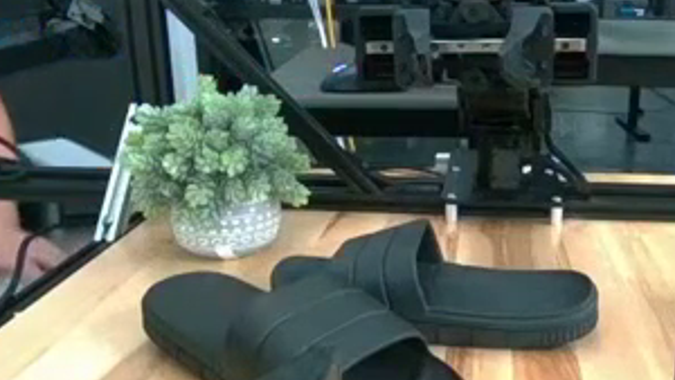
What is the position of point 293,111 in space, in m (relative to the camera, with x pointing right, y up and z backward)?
(-0.041, 0.078, -0.764)

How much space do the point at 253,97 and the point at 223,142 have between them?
6.7 centimetres

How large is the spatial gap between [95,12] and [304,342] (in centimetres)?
75.8

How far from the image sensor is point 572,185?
0.75 meters

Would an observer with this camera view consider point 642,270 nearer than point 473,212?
Yes

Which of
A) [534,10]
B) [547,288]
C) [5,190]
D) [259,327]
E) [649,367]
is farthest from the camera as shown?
[5,190]

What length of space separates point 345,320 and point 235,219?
24.6 cm

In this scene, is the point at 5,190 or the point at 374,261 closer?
the point at 374,261

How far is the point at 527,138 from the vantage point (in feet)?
2.39

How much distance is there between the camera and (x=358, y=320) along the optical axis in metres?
0.40

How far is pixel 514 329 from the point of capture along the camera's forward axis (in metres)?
0.47

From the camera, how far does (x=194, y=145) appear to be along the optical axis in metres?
0.59

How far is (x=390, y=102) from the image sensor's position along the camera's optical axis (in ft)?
3.51

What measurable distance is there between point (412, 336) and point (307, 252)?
0.27 m

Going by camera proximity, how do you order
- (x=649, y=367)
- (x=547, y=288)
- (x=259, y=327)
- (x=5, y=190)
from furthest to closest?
1. (x=5, y=190)
2. (x=547, y=288)
3. (x=649, y=367)
4. (x=259, y=327)

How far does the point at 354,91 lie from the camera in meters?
1.10

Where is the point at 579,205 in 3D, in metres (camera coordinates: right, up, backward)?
(0.252, -0.016, -0.735)

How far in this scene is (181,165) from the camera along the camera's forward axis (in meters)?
0.59

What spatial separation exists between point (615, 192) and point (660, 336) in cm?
32.0

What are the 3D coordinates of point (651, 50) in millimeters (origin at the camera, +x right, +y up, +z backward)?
(449, 201, -1008)

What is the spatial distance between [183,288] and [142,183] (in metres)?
0.14

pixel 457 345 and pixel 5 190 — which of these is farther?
pixel 5 190

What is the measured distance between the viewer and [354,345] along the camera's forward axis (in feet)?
1.24
